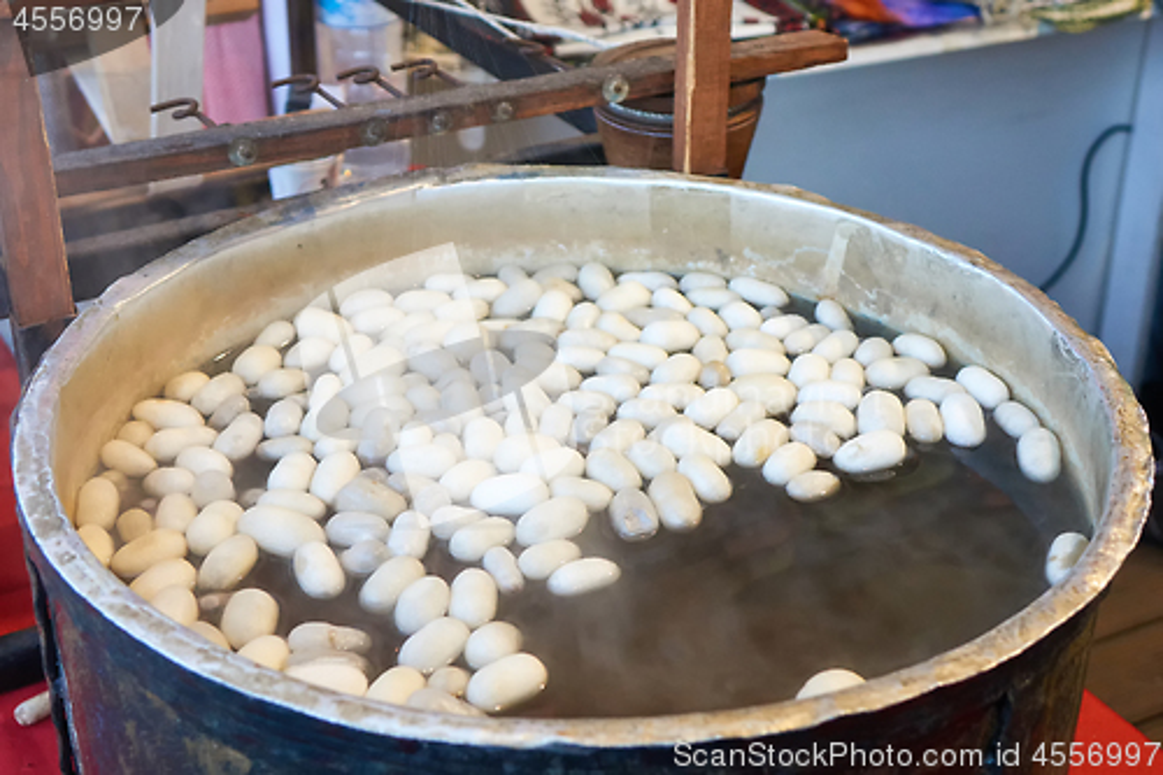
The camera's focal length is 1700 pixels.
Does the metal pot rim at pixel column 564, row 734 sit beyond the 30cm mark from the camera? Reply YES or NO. YES.
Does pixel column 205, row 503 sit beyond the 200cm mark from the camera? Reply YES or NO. NO.
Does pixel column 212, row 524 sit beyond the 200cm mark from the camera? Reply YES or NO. NO.
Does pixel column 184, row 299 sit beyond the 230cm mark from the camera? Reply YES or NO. NO.
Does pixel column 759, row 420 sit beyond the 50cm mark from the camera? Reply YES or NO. YES.
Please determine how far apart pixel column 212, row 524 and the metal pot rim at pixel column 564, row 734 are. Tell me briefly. Straight-line distance, pixel column 212, row 524 to the metal pot rim at pixel column 564, row 734: 29.7cm.
